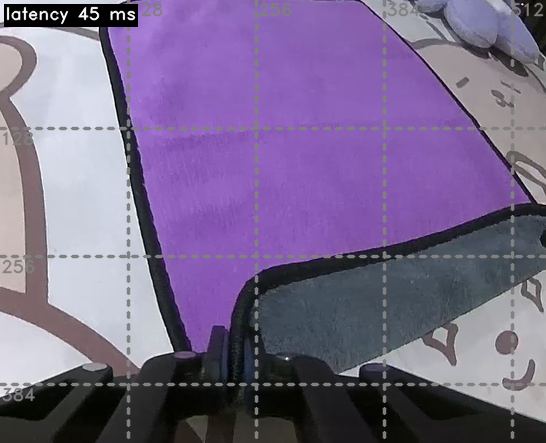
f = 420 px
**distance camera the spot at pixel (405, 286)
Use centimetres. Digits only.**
21

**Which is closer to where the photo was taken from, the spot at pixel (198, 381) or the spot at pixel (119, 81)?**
spot at pixel (198, 381)

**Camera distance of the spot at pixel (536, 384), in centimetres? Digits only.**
21

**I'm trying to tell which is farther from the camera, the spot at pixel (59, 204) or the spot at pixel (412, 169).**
spot at pixel (412, 169)

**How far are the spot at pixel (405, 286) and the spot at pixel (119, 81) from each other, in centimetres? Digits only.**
22

